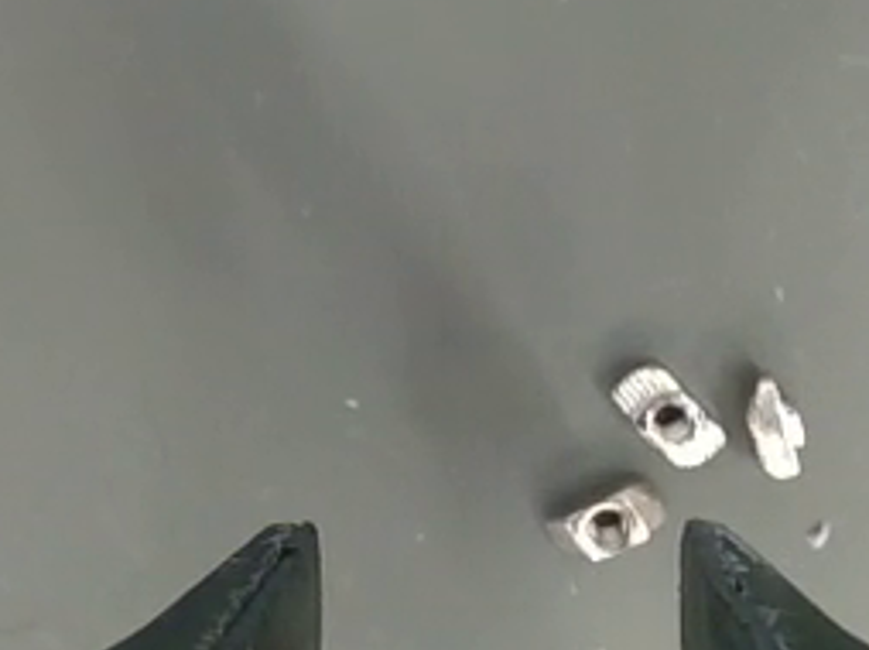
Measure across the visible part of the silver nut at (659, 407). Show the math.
Actual size ≈ 1.5 cm
Edge pixels: (628, 373), (706, 459)
Apparent size = √((706 − 628)² + (459 − 373)²) = 116 px
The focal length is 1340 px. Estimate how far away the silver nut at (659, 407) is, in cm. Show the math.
Depth = focal length × actual size ÷ apparent size = 1340 × 1.5 ÷ 116 = 17.3 cm
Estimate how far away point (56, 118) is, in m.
0.168
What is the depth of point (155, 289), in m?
0.174
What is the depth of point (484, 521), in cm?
18.2
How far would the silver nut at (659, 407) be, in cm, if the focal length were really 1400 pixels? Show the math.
Depth = focal length × actual size ÷ apparent size = 1400 × 1.5 ÷ 116 = 18.1 cm
